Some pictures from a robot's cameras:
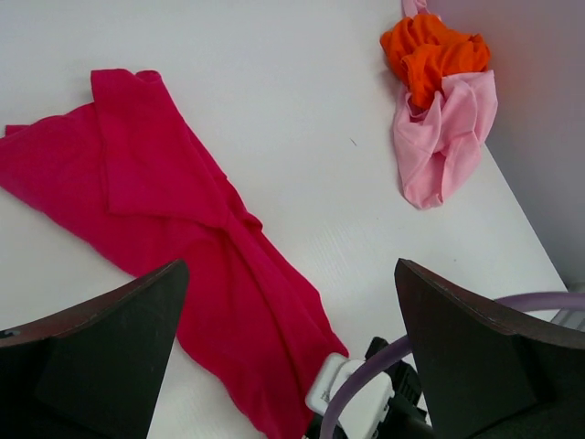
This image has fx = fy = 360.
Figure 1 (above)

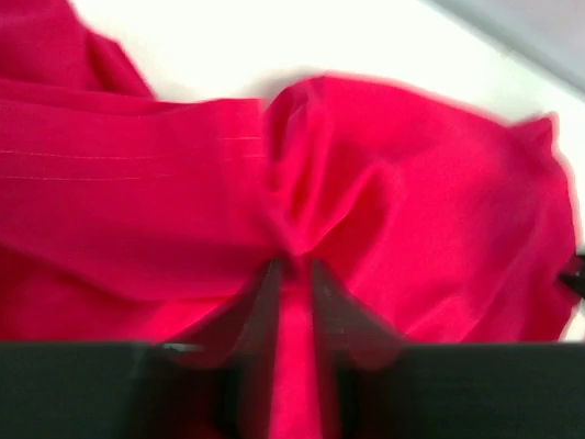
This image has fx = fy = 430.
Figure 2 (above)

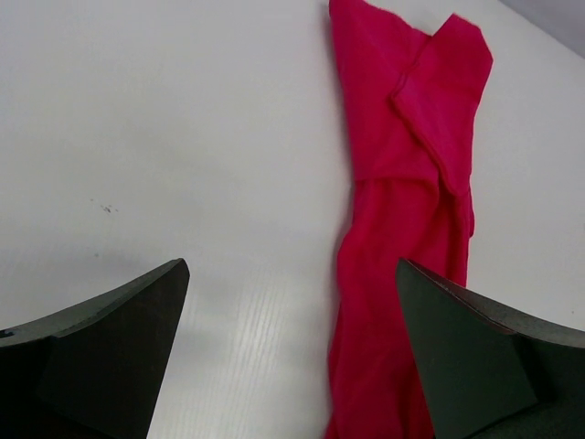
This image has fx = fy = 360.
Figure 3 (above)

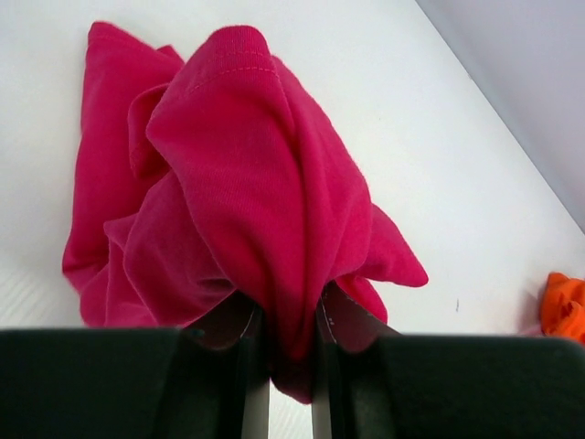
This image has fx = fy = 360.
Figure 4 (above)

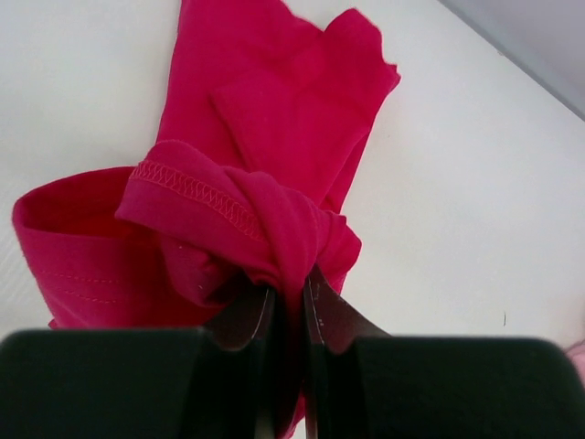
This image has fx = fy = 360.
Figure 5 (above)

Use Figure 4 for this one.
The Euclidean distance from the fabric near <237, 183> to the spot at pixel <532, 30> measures 49.9 centimeters.
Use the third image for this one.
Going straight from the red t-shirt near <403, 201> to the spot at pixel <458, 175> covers 7.1 centimeters.
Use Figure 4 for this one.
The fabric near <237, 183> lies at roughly 10.5 centimeters from the camera.
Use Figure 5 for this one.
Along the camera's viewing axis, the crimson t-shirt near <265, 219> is 11.4 centimeters out.
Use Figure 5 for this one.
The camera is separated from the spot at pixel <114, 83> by 26.9 centimeters.
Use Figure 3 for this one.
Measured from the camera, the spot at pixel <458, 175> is 34.4 centimeters away.
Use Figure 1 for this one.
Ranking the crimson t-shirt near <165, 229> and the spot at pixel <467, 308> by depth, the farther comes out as the crimson t-shirt near <165, 229>.
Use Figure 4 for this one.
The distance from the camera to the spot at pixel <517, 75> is 47.7 centimeters.
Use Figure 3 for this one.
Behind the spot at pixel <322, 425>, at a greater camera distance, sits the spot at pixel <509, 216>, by 13.3 centimeters.
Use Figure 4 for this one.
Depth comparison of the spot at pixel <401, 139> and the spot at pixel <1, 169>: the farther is the spot at pixel <401, 139>.
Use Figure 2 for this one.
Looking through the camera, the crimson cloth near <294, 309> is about 23.4 centimeters away.
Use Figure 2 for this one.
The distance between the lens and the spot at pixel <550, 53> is 44.6 centimeters.
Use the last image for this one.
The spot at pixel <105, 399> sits 3.0 centimeters from the camera.
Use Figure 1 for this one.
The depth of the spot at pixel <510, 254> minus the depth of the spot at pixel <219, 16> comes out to 11.5 centimeters.
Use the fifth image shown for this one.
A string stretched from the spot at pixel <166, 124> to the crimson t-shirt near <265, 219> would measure 18.6 centimeters.
